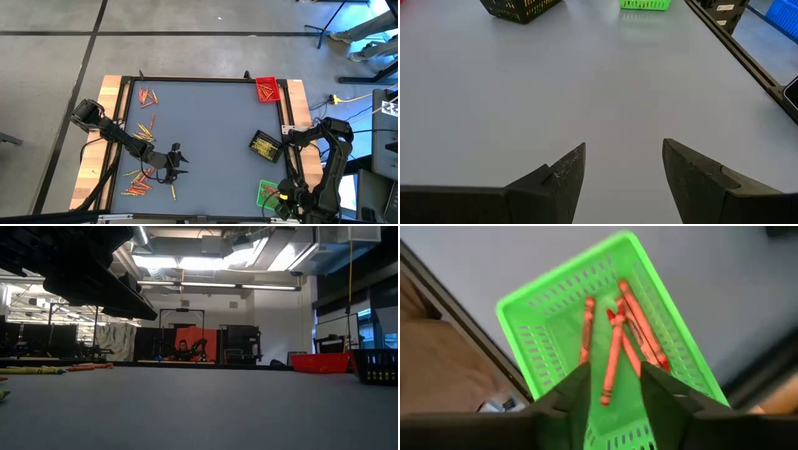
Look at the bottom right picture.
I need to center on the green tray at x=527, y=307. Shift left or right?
Looks like left.
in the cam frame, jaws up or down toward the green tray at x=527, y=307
Up, as the camera sees it.
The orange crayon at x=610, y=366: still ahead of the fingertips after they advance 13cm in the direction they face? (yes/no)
No.
